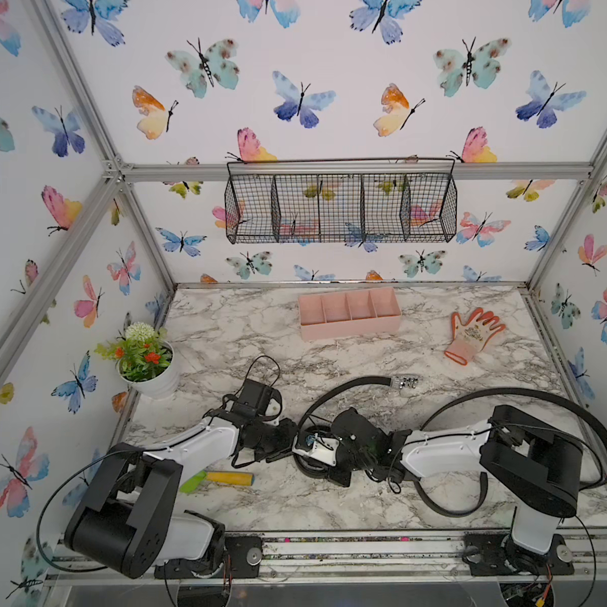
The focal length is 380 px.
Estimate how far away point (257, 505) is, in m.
0.821
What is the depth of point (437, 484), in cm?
84.8
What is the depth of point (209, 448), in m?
0.560
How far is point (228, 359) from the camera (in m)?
1.056
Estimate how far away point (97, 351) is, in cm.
91.2
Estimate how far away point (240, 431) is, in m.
0.642
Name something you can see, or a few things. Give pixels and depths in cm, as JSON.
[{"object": "red and white work glove", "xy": [469, 338], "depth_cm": 108.9}, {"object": "white flower pot with plant", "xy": [143, 354], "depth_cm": 87.0}, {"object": "pink divided storage box", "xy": [354, 311], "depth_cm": 116.5}, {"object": "aluminium front rail", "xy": [281, 550], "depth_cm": 76.5}]
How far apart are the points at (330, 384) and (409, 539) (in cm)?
39.6
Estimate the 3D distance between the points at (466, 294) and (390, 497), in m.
0.675
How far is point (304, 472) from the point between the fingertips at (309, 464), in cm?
2.0
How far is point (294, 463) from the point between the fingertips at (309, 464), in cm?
3.8
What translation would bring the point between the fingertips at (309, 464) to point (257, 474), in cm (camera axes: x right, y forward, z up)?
-11.8, 1.0, -2.7
